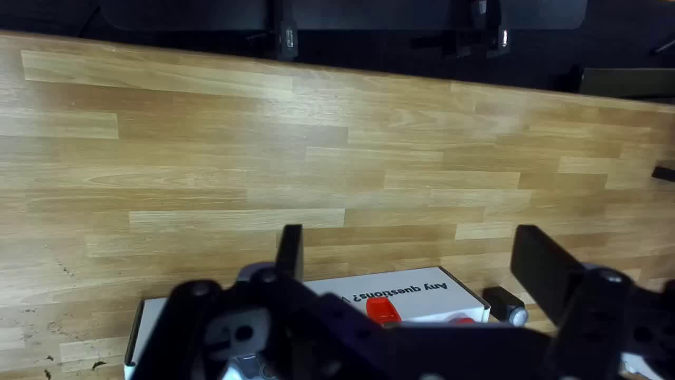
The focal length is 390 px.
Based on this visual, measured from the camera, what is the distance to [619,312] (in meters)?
0.092

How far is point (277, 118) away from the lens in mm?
460

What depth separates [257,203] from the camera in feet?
1.589

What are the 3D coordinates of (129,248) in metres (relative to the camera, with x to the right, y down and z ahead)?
(-0.243, 0.066, 0.452)

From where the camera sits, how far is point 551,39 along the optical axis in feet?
4.668

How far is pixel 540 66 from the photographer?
1440mm

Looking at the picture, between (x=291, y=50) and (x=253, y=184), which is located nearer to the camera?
(x=291, y=50)

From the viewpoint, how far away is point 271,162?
0.474 metres

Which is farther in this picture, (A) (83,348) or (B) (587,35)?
(B) (587,35)

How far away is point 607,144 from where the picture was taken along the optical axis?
2.101 ft

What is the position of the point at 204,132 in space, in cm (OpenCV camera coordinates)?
(-15.2, -6.8, 43.9)

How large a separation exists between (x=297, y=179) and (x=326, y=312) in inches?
15.94

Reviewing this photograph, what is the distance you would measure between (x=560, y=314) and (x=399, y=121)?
0.406 metres

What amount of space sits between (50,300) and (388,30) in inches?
19.97

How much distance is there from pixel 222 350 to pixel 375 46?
1224mm

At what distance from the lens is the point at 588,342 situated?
8.2cm

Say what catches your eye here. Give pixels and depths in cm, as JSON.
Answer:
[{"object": "white box", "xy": [422, 290], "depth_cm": 53.7}]

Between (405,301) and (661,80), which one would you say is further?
(661,80)
